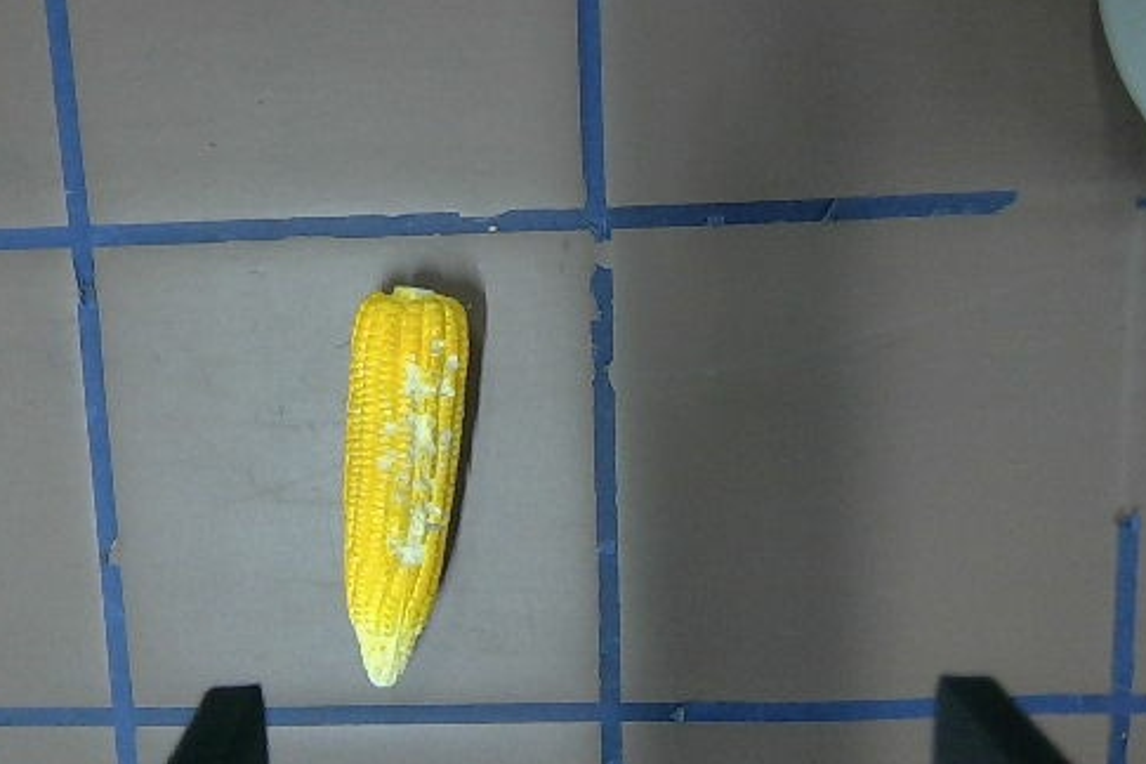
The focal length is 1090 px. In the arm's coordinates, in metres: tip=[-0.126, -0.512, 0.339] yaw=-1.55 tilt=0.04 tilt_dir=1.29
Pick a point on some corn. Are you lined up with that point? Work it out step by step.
Corn: at (409, 369)
Where the gripper would land: (570, 366)
Offset right in the picture ~ -0.068 m
Offset up in the picture ~ 0.006 m
Picture right, in the arm's axes = (cos(yaw), sin(yaw)) = (cos(-1.55), sin(-1.55)) = (0.021, -1.000)
Picture up, in the arm's axes = (-sin(yaw), cos(yaw)) = (1.000, 0.021)
Move = offset right * picture right + offset up * picture up = -0.068 * (0.021, -1.000) + 0.006 * (1.000, 0.021) = (0.005, 0.068) m
Target = tip + move = (-0.126, -0.512) + (0.005, 0.068) = (-0.121, -0.444) m
Length of the move = sqrt(0.005**2 + 0.068**2) = 0.068 m
Lined up (within 0.02 m)? 0.068 >= 0.02, so no
